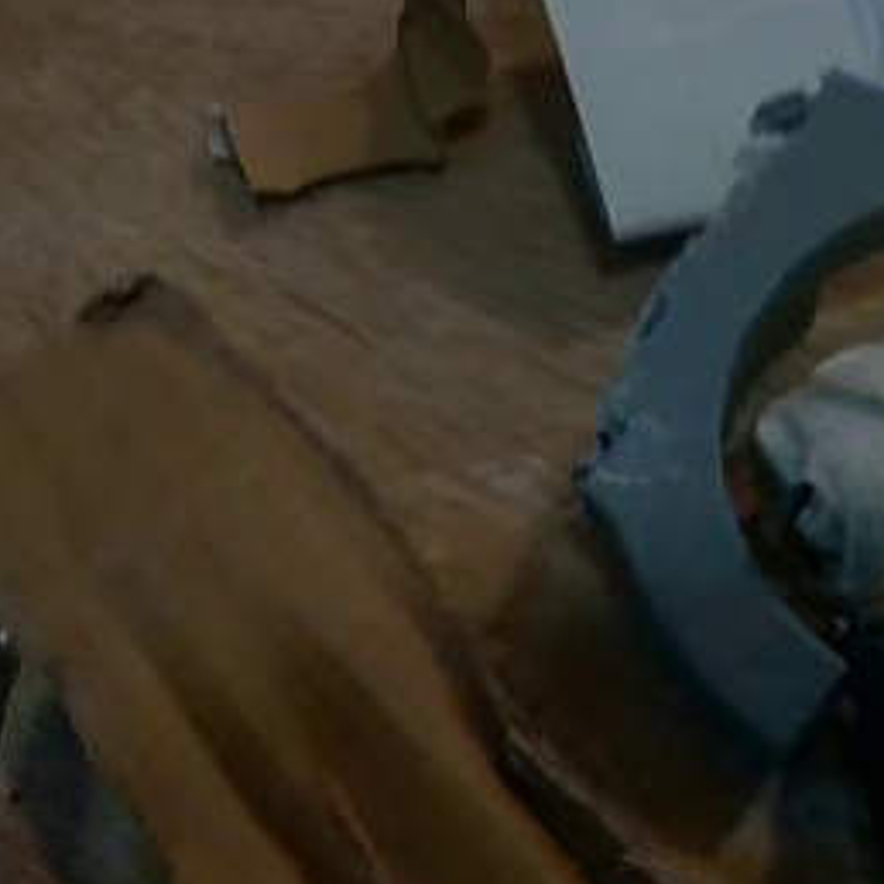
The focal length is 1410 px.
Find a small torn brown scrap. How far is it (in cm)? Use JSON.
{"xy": [395, 118], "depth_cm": 15.8}
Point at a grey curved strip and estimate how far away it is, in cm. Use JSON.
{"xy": [882, 169], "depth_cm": 11.2}
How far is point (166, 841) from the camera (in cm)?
10.9
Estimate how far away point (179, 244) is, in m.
0.158
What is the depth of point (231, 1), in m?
0.187
